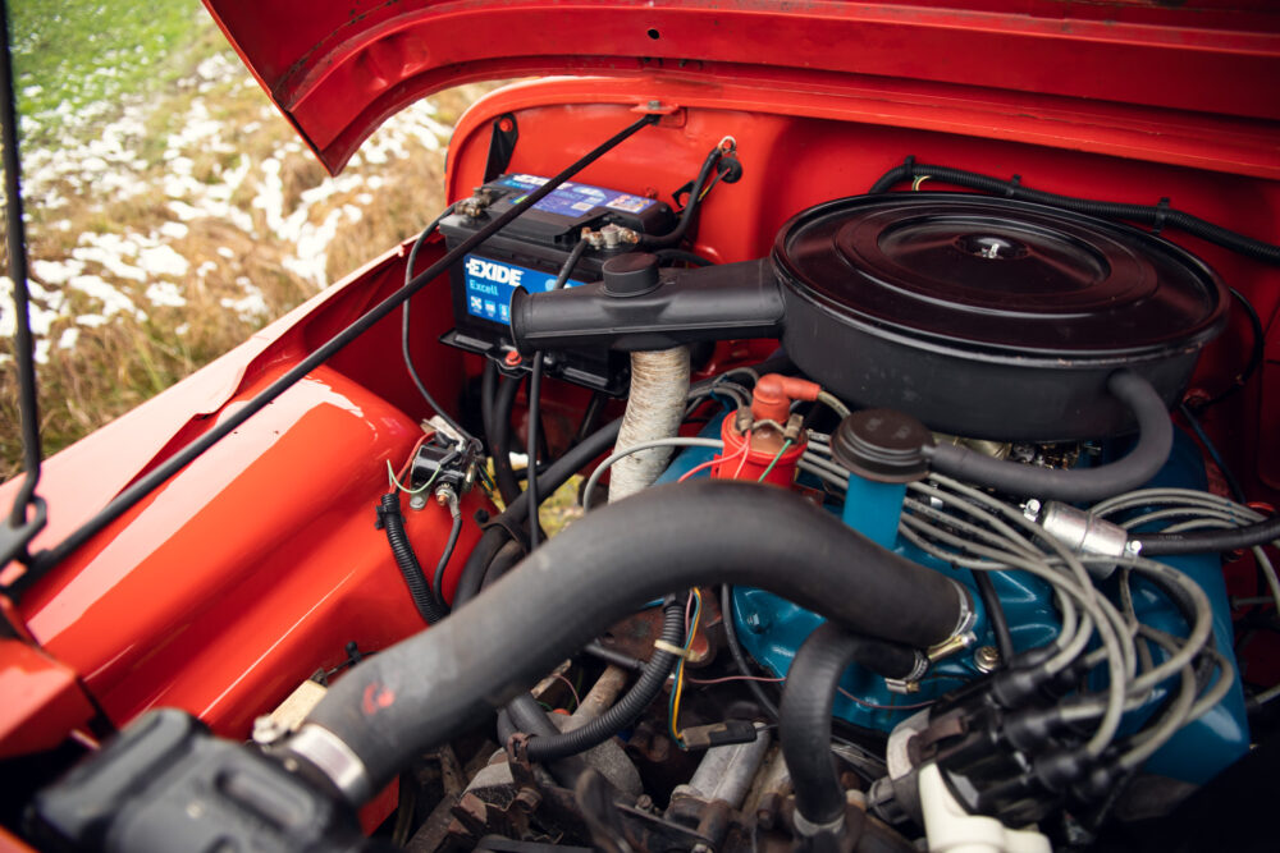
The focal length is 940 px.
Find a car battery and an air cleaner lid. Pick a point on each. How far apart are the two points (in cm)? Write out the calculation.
Car battery: at (540, 264), depth ≈ 101.3 cm
Air cleaner lid: at (1000, 278), depth ≈ 78.2 cm
Gap across the image ≈ 41.1 cm
Depth gap = 101.3 - 78.2 = 23.1 cm
Straight-line distance = sqrt(gap across the image^2 + depth gap^2) = sqrt(41.1^2 + 23.1^2) = 47.1 cm
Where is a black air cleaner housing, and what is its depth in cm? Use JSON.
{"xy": [931, 311], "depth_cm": 72.2}
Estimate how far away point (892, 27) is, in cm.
89.5
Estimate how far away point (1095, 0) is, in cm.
82.6
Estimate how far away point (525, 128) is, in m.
1.17
